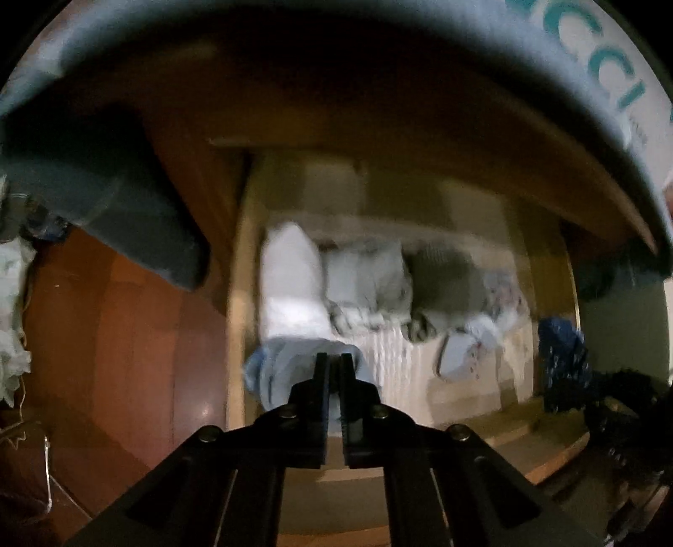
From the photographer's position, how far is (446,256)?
0.224m

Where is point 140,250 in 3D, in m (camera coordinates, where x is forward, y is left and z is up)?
(0.150, 0.141, 0.029)

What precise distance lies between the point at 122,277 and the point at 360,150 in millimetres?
600

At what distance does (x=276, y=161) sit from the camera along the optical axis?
25.3cm

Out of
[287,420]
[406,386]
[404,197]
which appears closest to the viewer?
[287,420]

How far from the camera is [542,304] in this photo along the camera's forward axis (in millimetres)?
263

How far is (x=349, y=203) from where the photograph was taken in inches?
10.38

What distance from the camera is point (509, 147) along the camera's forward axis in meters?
0.092

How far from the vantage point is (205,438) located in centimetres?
6.4

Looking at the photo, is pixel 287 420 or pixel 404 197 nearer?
pixel 287 420

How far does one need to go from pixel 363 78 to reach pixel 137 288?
0.586 metres

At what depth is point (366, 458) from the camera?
6.4 cm

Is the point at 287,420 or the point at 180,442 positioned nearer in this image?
the point at 287,420

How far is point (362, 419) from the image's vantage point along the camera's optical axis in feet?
0.259

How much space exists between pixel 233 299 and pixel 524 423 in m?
0.273

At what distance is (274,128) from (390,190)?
20.4 centimetres

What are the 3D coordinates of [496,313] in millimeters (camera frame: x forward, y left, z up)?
(221, -164, -25)

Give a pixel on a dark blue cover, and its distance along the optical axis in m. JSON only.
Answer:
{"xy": [127, 218], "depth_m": 0.113}
